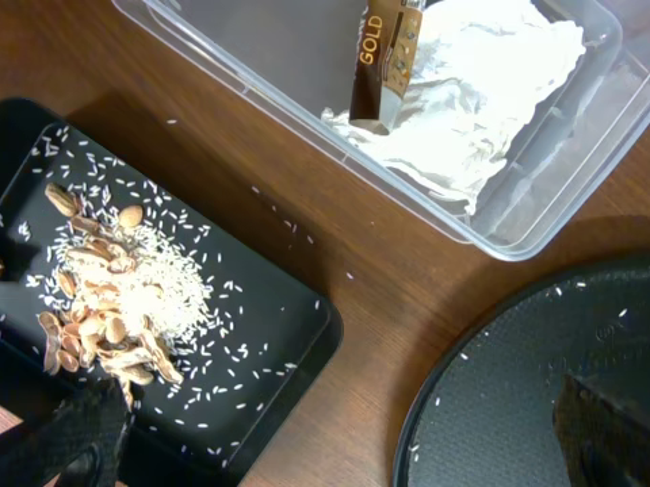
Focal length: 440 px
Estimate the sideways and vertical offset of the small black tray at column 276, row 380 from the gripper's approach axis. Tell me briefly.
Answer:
Shift 0.052 m to the left and 0.169 m down.
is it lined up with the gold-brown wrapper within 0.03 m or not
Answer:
Nope.
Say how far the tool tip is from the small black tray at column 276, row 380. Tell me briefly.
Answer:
0.255 m away.
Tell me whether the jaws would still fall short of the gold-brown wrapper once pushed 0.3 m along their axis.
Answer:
Nope.
